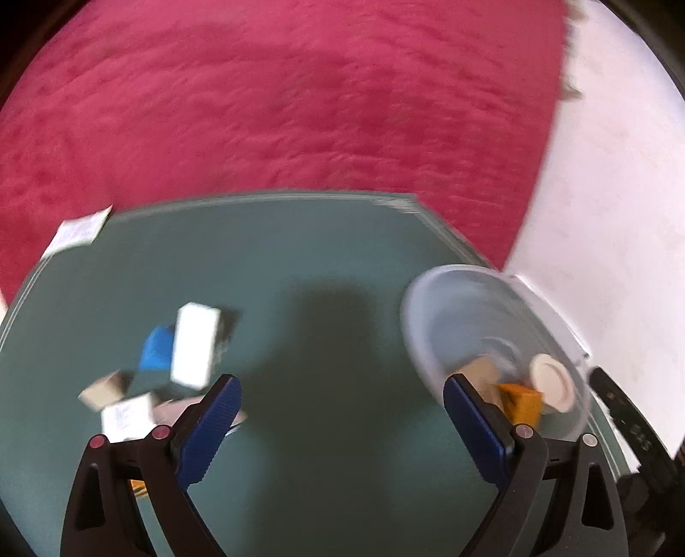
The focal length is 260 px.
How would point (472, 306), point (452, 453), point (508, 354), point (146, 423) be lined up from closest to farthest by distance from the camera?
point (146, 423) → point (452, 453) → point (508, 354) → point (472, 306)

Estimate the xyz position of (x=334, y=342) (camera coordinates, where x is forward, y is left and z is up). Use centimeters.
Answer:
(21.7, 0.8, -3.5)

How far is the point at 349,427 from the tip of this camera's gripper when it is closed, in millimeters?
61

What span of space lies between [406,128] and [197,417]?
0.56 m

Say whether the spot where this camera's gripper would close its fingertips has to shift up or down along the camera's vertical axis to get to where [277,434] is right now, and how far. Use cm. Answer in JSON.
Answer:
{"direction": "down", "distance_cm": 5.2}

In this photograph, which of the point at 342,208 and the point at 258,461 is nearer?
the point at 258,461

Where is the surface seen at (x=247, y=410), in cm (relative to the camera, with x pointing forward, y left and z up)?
(16.2, 6.6, -7.5)

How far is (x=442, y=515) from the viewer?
12.0cm

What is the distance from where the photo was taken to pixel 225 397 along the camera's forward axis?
0.09m

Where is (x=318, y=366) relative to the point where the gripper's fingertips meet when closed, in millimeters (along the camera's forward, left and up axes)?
(68, 20, -16)

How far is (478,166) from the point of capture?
536mm

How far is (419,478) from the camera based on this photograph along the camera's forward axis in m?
0.14

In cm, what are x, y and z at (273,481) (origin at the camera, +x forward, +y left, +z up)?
(12.9, 4.3, -10.9)

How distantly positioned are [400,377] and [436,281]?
0.10 meters

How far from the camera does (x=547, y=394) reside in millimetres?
171

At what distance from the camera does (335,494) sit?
129 millimetres

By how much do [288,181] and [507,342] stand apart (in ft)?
1.43

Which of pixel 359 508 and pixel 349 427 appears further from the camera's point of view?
pixel 349 427

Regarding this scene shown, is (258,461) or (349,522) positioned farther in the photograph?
(258,461)

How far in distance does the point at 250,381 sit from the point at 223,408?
97 millimetres

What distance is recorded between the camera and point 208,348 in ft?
0.53

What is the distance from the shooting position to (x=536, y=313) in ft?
0.90

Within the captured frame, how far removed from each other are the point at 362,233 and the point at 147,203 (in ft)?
1.30

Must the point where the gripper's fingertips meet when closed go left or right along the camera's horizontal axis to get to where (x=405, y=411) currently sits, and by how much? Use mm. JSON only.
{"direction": "right", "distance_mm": 45}

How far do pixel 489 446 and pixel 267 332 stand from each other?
18.7 centimetres

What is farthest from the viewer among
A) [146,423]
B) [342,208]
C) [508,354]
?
[342,208]

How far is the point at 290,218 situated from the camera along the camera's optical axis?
36.8 centimetres
